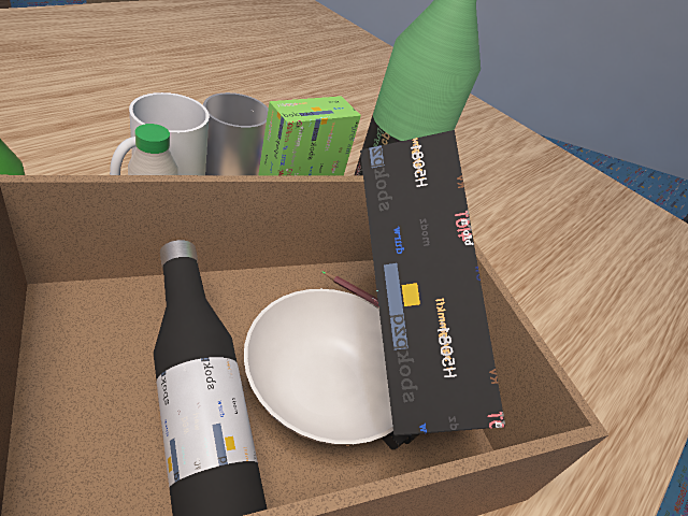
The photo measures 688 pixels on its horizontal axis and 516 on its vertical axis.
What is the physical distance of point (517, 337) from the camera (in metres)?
0.420

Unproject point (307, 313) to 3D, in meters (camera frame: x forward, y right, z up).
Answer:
(0.486, -0.035, -0.053)

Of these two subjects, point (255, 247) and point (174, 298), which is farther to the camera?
point (255, 247)

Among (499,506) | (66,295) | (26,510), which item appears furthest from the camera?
(66,295)

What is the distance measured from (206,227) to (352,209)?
14.9cm

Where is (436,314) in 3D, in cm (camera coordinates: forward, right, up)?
(34.8, 6.4, -3.9)

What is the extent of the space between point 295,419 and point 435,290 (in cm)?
16.8

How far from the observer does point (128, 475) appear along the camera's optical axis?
1.214ft

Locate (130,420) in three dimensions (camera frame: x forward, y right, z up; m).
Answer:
(0.399, -0.169, -0.129)

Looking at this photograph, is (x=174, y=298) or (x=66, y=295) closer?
(x=174, y=298)

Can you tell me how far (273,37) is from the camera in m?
1.013

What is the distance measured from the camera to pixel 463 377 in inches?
13.16

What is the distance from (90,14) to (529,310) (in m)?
0.880

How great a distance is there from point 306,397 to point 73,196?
259mm

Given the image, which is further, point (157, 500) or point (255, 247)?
point (255, 247)

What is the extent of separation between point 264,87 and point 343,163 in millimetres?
390

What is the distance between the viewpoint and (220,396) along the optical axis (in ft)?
1.155

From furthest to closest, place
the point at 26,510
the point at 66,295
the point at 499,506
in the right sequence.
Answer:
the point at 66,295
the point at 499,506
the point at 26,510

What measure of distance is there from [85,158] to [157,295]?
0.239m

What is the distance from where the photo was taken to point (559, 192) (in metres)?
0.837

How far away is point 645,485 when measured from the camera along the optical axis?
474 millimetres

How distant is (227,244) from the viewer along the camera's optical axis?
50.9 cm

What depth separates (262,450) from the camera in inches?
16.02
